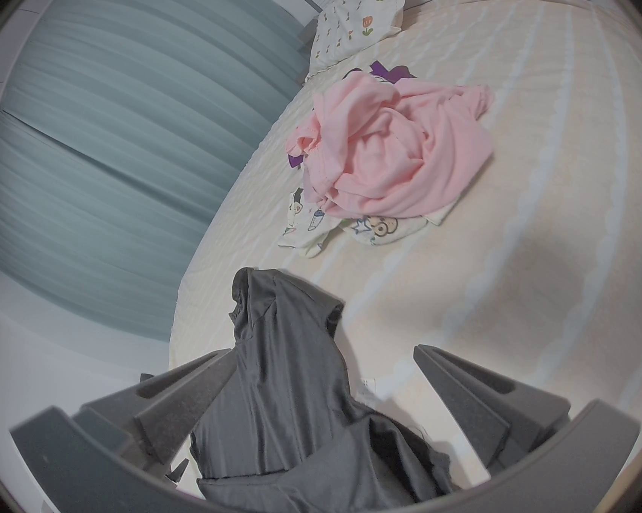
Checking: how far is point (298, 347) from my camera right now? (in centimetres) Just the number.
22.8
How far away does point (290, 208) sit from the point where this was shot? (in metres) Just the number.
0.330
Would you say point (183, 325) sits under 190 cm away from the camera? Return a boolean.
True
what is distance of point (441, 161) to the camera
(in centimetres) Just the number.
13.8
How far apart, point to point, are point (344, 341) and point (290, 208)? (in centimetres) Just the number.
23.3
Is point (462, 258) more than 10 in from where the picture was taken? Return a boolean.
False
